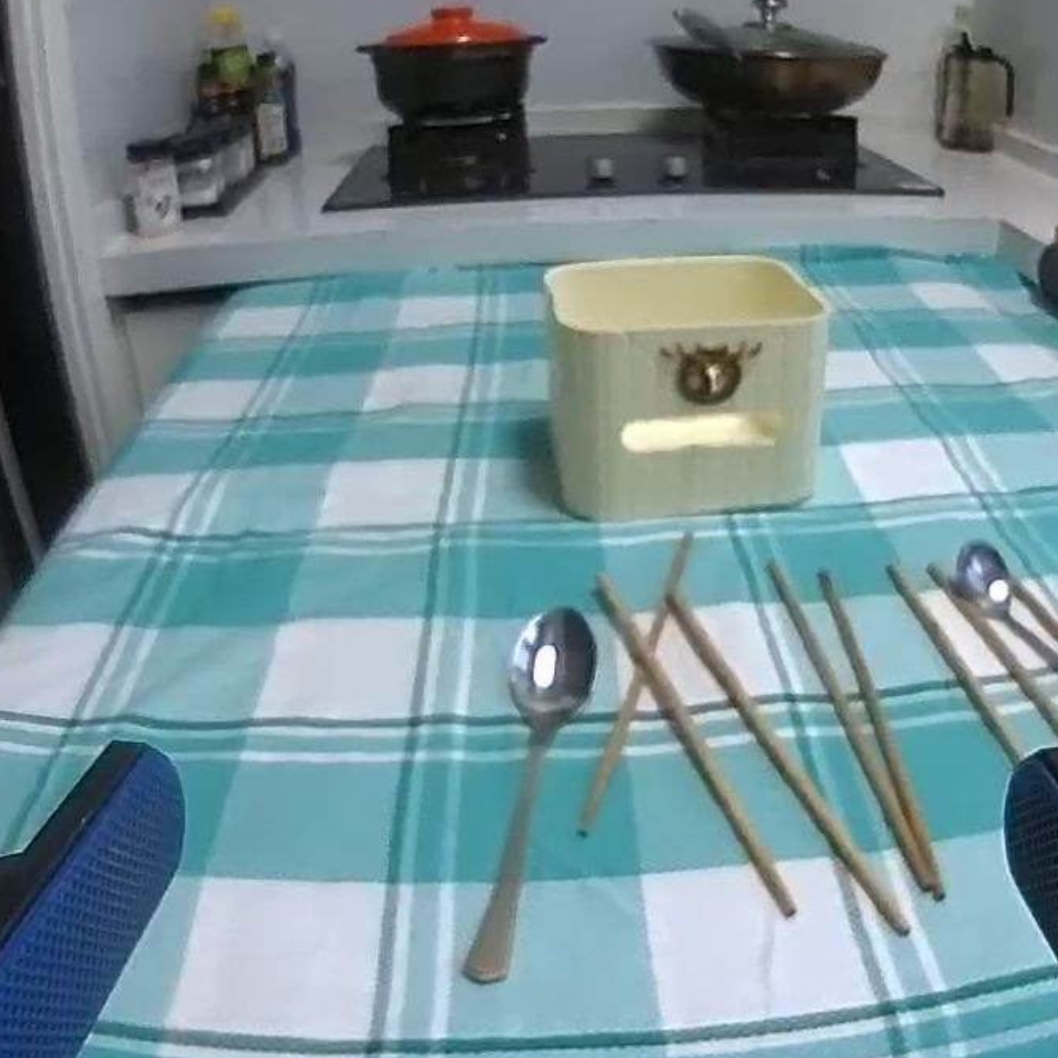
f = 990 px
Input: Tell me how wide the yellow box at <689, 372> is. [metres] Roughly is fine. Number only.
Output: 0.16
